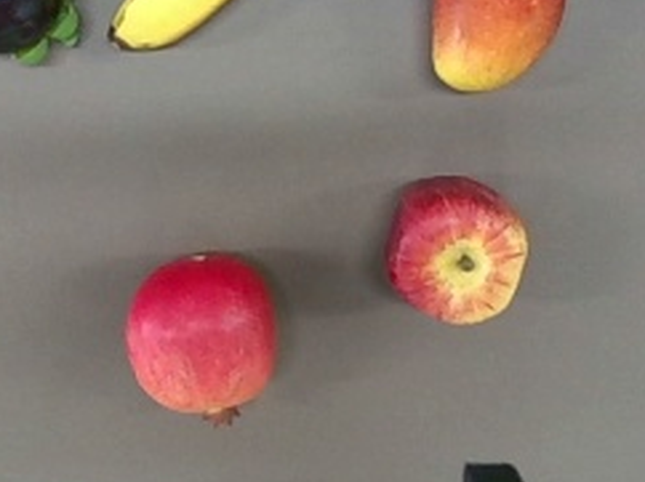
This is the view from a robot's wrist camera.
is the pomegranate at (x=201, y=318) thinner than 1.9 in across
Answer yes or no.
no

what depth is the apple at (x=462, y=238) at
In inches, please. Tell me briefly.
Estimated at 18.9 in.

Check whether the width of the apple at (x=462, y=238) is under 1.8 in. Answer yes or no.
no

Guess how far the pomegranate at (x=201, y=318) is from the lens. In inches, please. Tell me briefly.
Around 19.6 in.

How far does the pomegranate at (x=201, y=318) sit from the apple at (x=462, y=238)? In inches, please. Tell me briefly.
5.1 in

